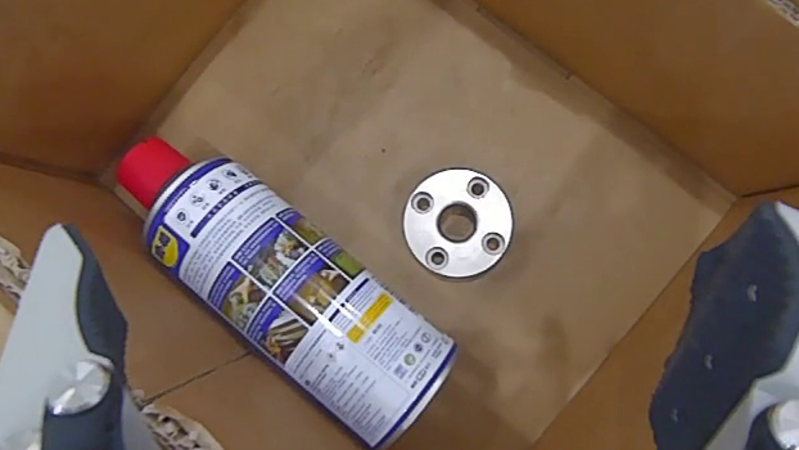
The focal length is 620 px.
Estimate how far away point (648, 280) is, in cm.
32.5
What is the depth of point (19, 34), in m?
0.246
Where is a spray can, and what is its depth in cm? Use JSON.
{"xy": [303, 298], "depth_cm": 27.9}
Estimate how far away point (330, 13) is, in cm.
35.6
